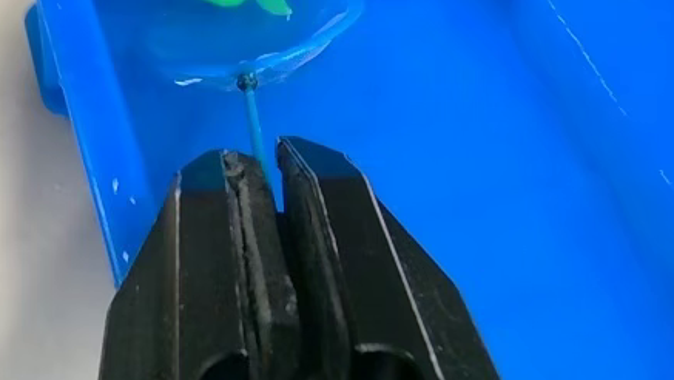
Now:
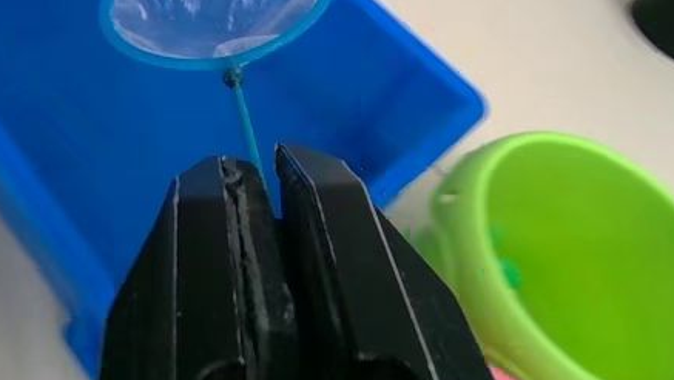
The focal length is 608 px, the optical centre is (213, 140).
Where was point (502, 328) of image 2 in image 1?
out of view
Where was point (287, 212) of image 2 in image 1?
on the gripper
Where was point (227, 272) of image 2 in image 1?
on the gripper
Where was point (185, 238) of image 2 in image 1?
on the gripper
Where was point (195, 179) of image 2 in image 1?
on the gripper
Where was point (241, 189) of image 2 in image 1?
on the gripper
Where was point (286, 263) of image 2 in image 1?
on the gripper
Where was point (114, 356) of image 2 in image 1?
on the gripper
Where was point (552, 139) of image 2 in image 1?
out of view
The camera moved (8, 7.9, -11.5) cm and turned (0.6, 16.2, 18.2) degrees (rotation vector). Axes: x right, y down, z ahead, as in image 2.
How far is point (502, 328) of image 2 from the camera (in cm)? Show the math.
Same point in image 1: out of view, so can't triangulate
Depth by eye ≈ 20.1 cm
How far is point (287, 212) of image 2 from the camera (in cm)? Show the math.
Same point in image 1: it moves with the camera, so can't triangulate
Depth by eye ≈ 7.8 cm
